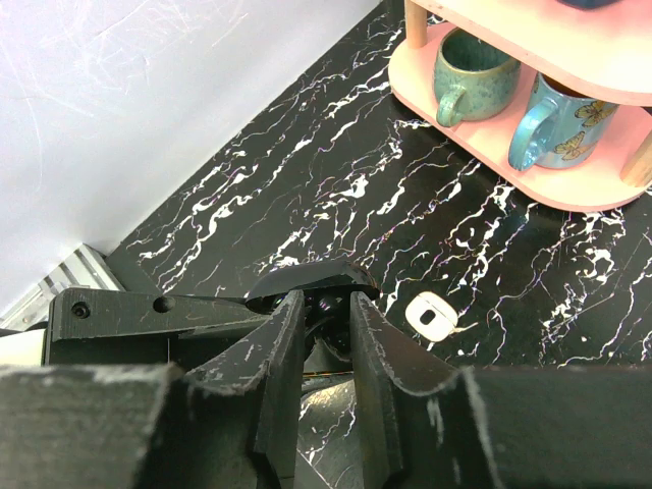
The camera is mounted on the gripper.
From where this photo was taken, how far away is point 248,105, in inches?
~26.3 inches
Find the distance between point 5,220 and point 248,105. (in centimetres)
~38.4 centimetres
